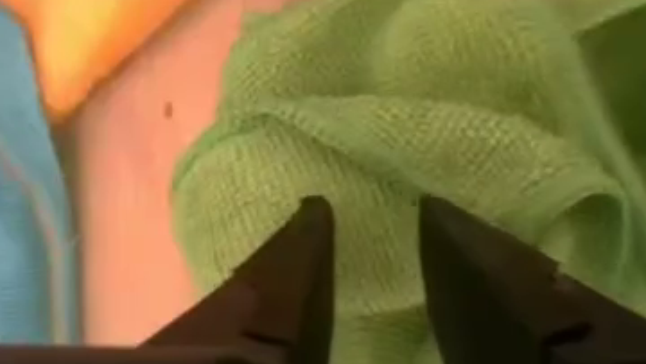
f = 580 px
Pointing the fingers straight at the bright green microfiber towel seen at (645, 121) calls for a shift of 64 millimeters to the right and 13 millimeters up.
